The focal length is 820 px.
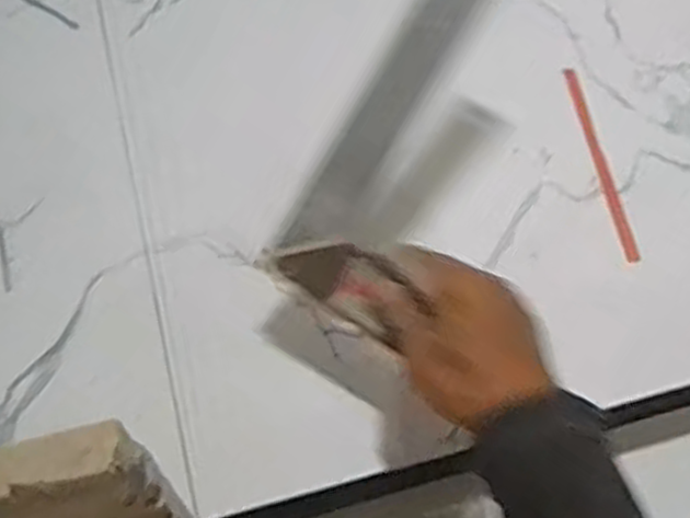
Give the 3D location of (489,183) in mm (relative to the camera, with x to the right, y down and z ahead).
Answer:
(111, -58, 628)

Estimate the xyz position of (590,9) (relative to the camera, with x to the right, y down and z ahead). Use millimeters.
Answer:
(218, -221, 724)

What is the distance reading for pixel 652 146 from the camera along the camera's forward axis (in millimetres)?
654

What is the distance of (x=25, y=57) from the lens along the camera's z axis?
0.673m

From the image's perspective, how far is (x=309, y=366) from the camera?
56.2cm

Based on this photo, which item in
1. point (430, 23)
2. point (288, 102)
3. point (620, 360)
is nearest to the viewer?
point (430, 23)

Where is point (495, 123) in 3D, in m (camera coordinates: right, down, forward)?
(0.119, -0.107, 0.644)

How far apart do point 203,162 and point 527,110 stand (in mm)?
259

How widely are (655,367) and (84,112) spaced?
0.470m

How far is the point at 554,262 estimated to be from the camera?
1.994ft

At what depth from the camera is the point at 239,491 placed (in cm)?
52.6

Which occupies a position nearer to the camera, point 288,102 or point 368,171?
point 368,171

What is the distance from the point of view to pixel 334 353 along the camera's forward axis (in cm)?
56.2

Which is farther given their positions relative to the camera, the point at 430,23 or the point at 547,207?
the point at 547,207

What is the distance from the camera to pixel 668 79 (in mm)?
688

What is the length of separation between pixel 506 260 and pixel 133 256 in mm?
272

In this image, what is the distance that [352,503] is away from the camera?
62.4 centimetres

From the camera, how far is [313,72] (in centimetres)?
67.9

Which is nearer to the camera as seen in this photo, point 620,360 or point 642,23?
point 620,360

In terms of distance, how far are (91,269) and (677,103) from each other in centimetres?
48.3

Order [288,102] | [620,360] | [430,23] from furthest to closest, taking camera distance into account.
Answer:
[288,102] > [620,360] > [430,23]

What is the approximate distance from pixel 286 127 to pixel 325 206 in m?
0.187

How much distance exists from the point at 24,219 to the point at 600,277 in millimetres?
429
